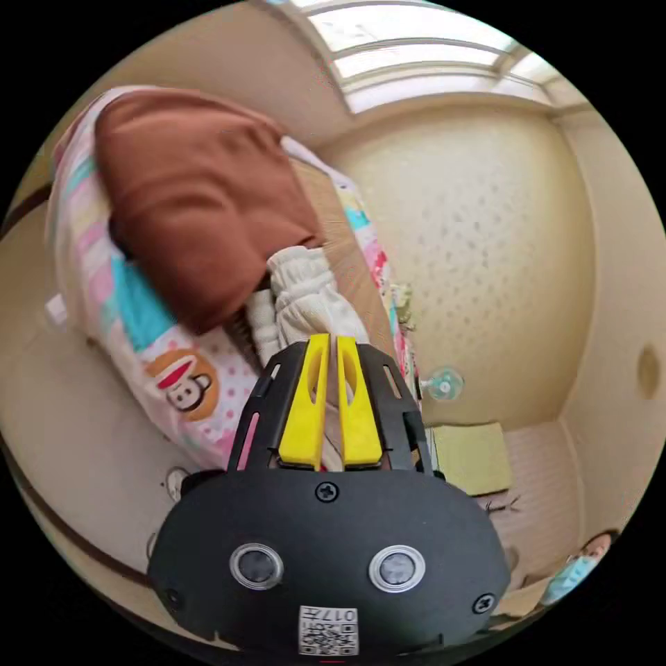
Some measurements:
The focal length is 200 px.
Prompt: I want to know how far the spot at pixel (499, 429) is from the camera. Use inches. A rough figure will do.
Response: 81 inches

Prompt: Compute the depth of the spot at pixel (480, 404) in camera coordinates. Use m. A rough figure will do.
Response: 2.18 meters

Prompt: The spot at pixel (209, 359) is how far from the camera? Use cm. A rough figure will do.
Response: 22 centimeters

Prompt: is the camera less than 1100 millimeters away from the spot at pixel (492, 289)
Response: no

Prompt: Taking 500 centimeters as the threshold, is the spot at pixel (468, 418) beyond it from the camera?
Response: no

